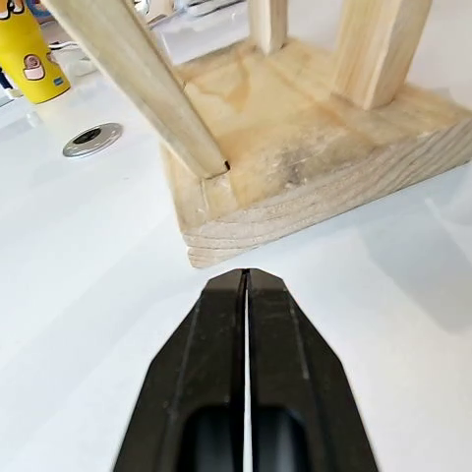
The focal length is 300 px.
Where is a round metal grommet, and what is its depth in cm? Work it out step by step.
Pixel: (99, 137)
Edges: (63, 155), (121, 126)
Span in pixels = √((121 − 63)² + (155 − 126)²) = 65 px
Physical span ≈ 5.9 cm
Depth = focal length × physical span / span in pixels = 300 × 5.9 / 65 = 27.2 cm
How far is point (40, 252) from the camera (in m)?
0.18
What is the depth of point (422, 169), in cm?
13.9
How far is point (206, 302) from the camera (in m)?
0.07
